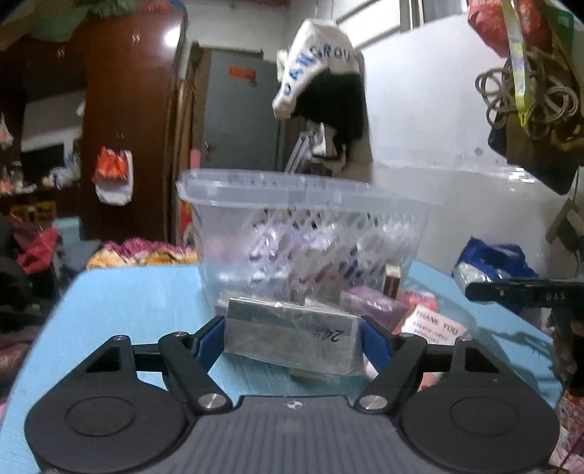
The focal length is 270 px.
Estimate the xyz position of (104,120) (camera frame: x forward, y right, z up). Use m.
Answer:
(1.643, -1.560, 1.156)

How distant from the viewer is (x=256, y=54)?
2268 mm

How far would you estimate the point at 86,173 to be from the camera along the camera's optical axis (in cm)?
173.1

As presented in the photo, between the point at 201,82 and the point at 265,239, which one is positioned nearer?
the point at 265,239

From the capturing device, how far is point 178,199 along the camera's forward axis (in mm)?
2279

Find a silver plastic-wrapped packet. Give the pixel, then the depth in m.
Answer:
(292, 339), 0.134 m

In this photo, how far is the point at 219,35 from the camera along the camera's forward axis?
6.884 ft

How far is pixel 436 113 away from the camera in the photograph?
2.706 feet

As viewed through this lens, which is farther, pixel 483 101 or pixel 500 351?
pixel 483 101

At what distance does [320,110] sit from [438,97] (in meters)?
0.553

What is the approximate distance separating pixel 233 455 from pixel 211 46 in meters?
3.201

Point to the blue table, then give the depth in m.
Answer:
(127, 302), 0.253 m

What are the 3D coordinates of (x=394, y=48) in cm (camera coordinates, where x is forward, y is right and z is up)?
(94.6, 49.3, 101.4)

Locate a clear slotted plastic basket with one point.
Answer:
(306,233)

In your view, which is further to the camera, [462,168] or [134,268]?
[462,168]

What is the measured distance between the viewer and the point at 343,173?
149.2 centimetres

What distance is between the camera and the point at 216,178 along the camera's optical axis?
0.341 meters

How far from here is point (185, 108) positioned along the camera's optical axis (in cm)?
218.9

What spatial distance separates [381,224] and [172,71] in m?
2.400

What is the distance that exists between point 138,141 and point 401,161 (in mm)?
1981
